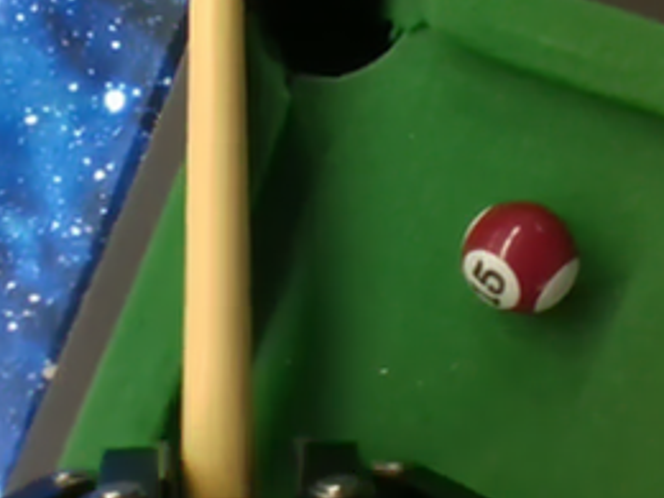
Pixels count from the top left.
> If a marble started at the pool ball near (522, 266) and rolled straight toward the right edge of the photo, would it cross the photo's centre line?
No.
> Swinging the camera left or right: which one points it more at the pool ball?
Right.
